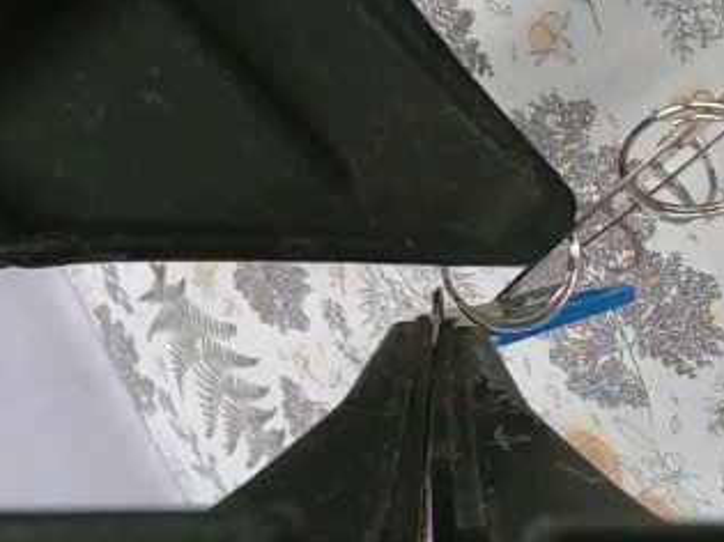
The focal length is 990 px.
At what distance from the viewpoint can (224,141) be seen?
133 mm

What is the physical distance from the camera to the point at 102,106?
130 mm

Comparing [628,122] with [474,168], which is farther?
[628,122]

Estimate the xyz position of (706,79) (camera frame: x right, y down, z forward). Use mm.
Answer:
(115, -64, 316)

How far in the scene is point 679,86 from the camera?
0.32m

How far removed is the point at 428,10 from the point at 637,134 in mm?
104

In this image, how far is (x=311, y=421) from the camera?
553 mm

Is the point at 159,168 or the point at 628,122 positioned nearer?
the point at 159,168

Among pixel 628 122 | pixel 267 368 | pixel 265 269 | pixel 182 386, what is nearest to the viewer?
pixel 628 122

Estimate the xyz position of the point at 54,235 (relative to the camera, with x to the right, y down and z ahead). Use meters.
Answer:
(-0.038, -0.005, 0.126)

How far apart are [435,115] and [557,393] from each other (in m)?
0.30

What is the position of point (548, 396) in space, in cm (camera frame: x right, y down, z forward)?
(8.1, 5.4, 42.2)

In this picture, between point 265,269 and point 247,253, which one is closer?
point 247,253

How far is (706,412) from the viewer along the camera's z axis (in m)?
0.37

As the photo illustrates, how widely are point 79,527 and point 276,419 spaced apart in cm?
54.9

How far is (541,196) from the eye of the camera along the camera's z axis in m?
0.14

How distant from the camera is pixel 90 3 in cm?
12.6

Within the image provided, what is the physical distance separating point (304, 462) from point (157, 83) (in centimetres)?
6.1

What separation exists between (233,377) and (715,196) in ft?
1.12

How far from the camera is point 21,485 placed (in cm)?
67.0

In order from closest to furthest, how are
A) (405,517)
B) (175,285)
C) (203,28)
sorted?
1. (405,517)
2. (203,28)
3. (175,285)

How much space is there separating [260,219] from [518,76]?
25.3cm

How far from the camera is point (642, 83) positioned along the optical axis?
33.4 centimetres
